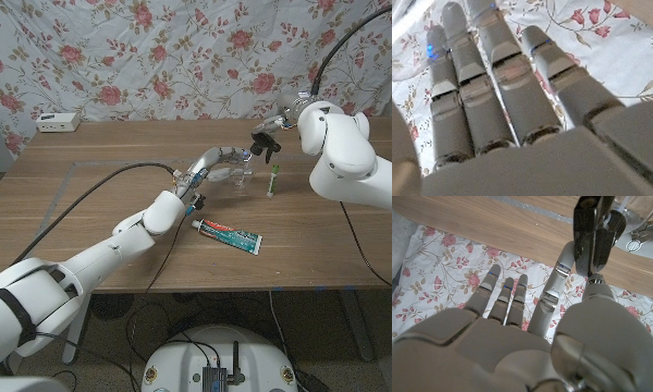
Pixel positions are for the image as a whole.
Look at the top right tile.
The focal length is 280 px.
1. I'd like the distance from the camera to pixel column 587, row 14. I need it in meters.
around 0.570 m
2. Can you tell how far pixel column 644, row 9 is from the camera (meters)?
around 0.444 m
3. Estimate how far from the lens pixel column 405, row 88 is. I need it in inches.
around 31.7 in
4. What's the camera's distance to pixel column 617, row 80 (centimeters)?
around 53.6 cm
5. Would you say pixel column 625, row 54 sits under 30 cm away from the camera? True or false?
false
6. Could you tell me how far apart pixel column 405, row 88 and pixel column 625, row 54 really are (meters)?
around 0.580 m
